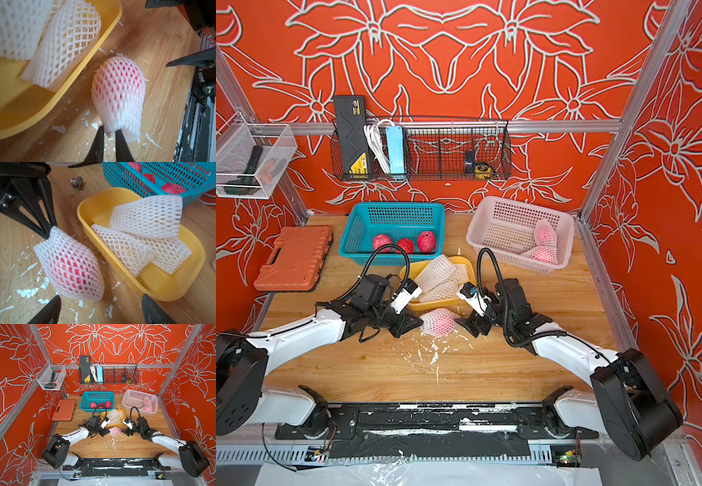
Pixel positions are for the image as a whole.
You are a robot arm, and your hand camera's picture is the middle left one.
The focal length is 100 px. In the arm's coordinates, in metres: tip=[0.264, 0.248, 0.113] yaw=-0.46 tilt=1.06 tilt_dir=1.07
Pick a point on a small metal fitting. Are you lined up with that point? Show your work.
Small metal fitting: at (77, 183)
Going straight down, the gripper lands at: (98, 307)
Error right in the image ≈ -0.087 m
Error up in the image ≈ 0.350 m
Image right, in the arm's axes = (cos(yaw), sin(yaw)) = (cos(-0.46), sin(-0.46)) = (0.896, -0.444)
Image up, in the arm's axes = (-sin(yaw), cos(yaw)) = (0.444, 0.896)
Move = error right * image right + error up * image up = -0.087 * (0.896, -0.444) + 0.350 * (0.444, 0.896) = (0.077, 0.352) m
Target = tip + move = (0.264, 0.248) + (0.077, 0.352) = (0.341, 0.600) m
Distance to move = sqrt(0.077^2 + 0.352^2) = 0.360 m
Lined up (within 0.02 m)? 0.360 >= 0.02, so no
